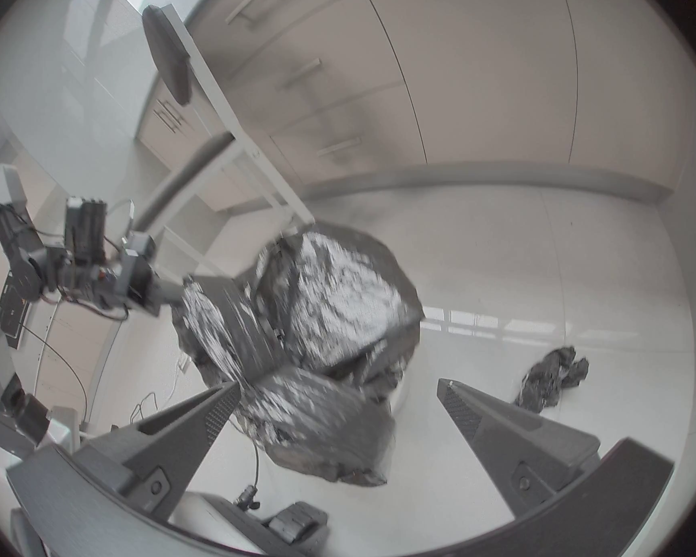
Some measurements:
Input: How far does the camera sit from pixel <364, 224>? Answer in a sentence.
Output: Judging by eye, pixel <364, 224> is 650 mm from the camera.
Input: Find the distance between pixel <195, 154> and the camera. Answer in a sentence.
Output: Judging by eye, pixel <195, 154> is 316 mm from the camera.
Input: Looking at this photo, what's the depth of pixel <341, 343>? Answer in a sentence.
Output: From the lens, pixel <341, 343> is about 156 mm away.
